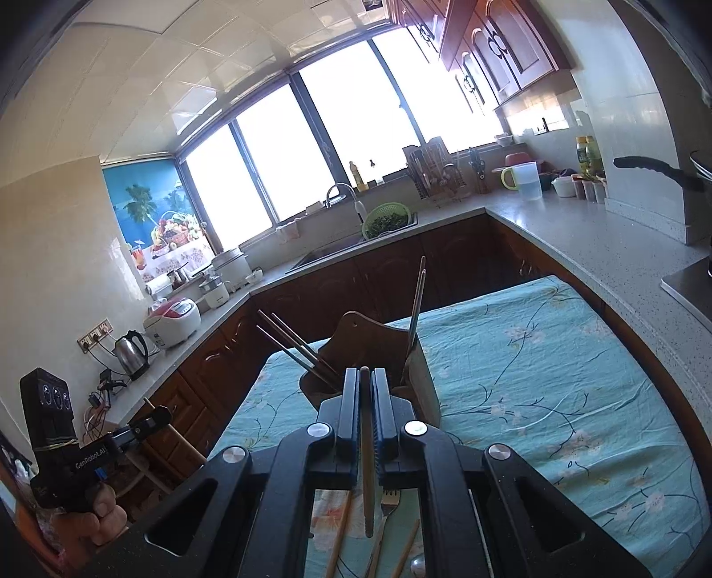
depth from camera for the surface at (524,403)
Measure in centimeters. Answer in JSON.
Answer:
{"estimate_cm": 30.0}
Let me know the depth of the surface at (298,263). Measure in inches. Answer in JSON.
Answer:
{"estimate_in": 66.8}
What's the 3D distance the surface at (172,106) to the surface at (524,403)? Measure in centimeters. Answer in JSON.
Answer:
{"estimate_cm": 227.3}
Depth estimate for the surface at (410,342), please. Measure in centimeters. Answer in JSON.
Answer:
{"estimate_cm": 29.8}
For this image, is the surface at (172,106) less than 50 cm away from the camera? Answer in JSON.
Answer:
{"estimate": false}
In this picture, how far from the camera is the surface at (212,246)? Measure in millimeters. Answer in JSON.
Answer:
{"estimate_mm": 2170}
